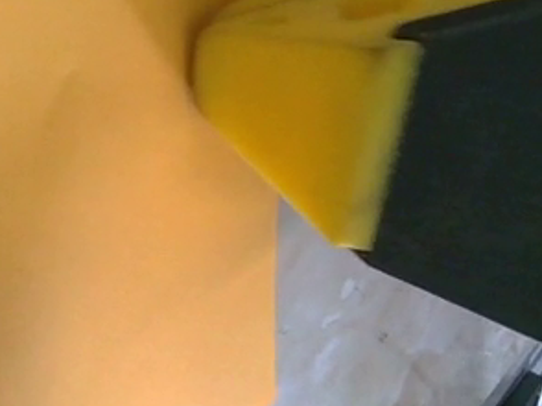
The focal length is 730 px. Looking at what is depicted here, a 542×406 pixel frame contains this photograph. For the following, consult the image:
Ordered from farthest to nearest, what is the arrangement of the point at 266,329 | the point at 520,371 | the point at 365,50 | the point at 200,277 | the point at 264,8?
the point at 520,371 > the point at 266,329 > the point at 200,277 > the point at 264,8 > the point at 365,50

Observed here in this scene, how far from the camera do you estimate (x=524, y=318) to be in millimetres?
116

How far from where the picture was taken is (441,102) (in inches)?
3.80

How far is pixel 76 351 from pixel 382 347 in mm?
145

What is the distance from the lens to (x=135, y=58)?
108 millimetres

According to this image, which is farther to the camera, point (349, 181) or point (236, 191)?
point (236, 191)

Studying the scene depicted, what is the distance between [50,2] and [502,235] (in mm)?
69

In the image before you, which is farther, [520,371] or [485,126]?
[520,371]

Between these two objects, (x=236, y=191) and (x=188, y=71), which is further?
(x=236, y=191)

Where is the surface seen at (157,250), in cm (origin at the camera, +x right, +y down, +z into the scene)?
(-2.0, 0.8, 12.8)

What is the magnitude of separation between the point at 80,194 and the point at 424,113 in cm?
5.0

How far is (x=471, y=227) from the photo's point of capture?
0.107 m

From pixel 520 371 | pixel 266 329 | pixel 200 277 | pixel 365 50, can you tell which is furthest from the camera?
pixel 520 371

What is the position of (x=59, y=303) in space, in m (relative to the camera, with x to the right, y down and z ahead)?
(-0.033, 0.016, 0.110)

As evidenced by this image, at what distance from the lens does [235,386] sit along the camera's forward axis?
16.7cm

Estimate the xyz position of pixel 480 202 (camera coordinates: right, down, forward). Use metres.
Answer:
(0.028, 0.000, 0.105)

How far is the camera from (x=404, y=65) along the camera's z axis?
0.094 meters

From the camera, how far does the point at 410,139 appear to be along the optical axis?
0.100 m

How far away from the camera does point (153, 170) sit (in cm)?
12.0

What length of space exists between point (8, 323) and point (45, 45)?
0.041 metres

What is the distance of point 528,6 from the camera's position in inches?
3.57

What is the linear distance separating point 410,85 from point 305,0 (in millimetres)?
26
